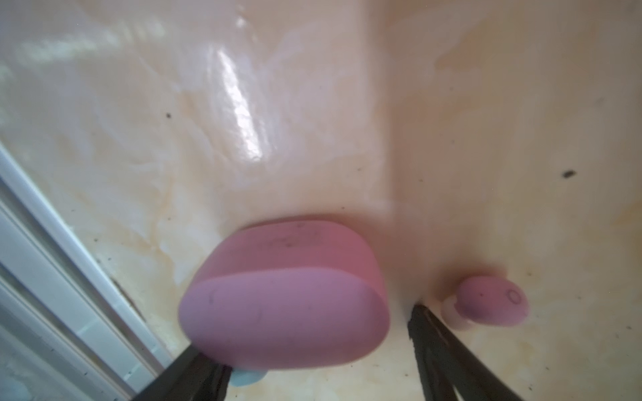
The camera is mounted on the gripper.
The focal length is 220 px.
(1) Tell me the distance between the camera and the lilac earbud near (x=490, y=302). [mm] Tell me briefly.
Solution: Depth: 77 mm.
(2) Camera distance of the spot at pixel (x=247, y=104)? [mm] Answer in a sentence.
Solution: The depth is 60 mm.
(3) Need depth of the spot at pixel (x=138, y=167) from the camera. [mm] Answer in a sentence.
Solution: I'd say 69 mm.
